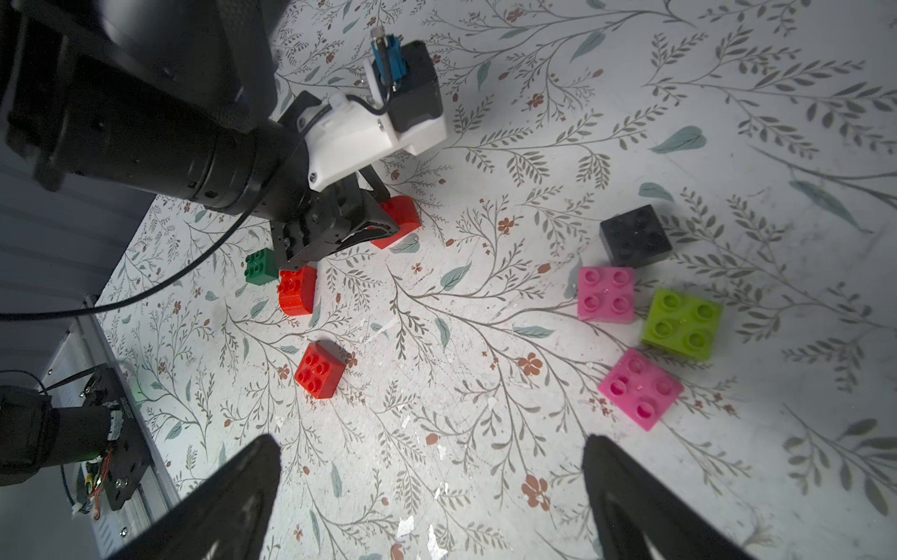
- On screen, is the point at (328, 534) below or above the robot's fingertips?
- below
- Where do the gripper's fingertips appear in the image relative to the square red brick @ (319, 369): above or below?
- below
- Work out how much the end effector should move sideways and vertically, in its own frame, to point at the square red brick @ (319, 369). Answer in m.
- left: 0.106 meters; down: 0.109 meters
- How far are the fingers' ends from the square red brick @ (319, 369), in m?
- 0.217 meters
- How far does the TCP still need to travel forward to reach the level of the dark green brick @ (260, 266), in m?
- 0.260 meters
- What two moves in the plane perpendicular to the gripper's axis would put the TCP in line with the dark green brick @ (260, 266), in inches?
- left: 7.9 inches; down: 2.5 inches
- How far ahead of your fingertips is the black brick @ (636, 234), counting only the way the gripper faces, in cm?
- 13.1 centimeters
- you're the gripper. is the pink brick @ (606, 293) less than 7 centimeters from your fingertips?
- no
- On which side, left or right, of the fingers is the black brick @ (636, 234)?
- right
